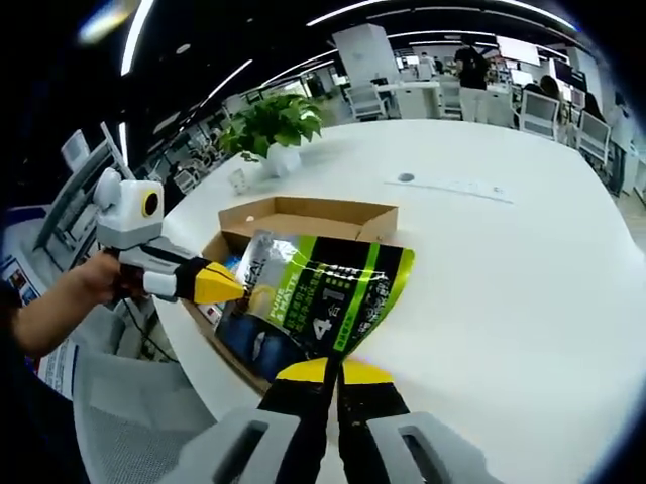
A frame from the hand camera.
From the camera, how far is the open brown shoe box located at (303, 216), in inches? 17 in.
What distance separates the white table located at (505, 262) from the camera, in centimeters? 24 cm.
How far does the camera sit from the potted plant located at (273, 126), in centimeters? 55 cm.
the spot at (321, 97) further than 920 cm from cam No.
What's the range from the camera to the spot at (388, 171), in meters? 0.49 m.
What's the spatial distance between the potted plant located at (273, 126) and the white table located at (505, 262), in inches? 27 in.
